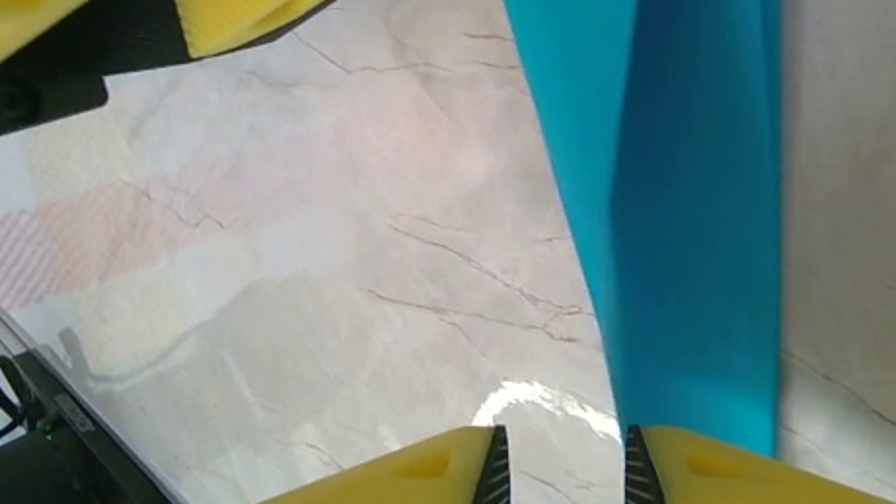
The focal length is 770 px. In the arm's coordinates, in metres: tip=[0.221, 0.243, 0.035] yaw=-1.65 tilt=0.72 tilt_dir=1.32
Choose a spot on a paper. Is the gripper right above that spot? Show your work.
Paper: pixel (690, 232)
Where the gripper would land: (679, 372)
Error right in the picture ≈ 0.001 m
Error up in the picture ≈ 0.023 m
Picture right, in the arm's axes = (cos(yaw), sin(yaw)) = (cos(-1.65), sin(-1.65)) = (-0.079, -0.997)
Picture up, in the arm's axes = (-sin(yaw), cos(yaw)) = (0.997, -0.079)
Move = error right × picture right + error up × picture up = 0.001 × (-0.079, -0.997) + 0.023 × (0.997, -0.079) = (0.023, -0.003) m
New position = tip + move = (0.221, 0.243) + (0.023, -0.003) = (0.244, 0.240) m
Length of the move = √(0.023² + (-0.003)²) = 0.023 m
Lined up (within 0.02 m)? 0.023 ≥ 0.02, so no
